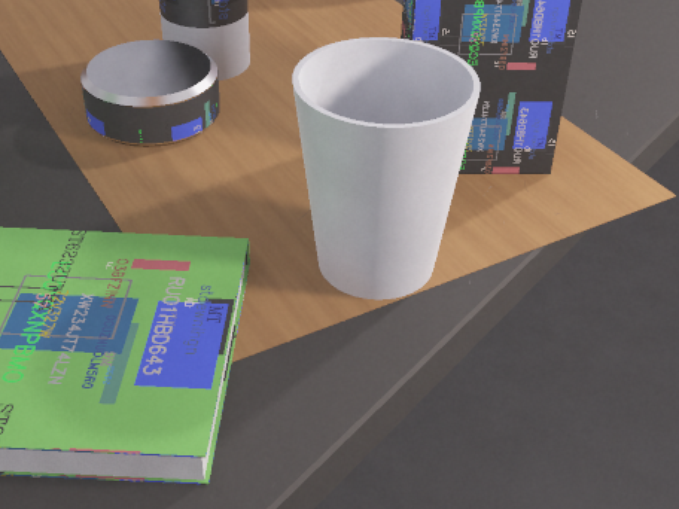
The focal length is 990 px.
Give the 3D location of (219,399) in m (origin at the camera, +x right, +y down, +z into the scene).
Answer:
(-0.054, 0.066, 0.448)

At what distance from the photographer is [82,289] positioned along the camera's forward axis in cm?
48.0

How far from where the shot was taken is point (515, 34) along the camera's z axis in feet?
1.779

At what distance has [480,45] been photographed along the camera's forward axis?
546mm

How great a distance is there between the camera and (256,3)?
78.6 centimetres

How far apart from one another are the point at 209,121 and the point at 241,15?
0.298 feet

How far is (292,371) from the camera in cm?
46.5

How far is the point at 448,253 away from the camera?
0.537m

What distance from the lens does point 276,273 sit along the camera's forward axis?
0.521 meters

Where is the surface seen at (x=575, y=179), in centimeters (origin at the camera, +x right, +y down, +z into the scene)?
(14.4, -4.6, 59.8)

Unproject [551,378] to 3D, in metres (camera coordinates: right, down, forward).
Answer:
(0.320, 0.187, 1.481)

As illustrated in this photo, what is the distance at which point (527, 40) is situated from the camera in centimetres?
54.5

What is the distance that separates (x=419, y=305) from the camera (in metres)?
0.504
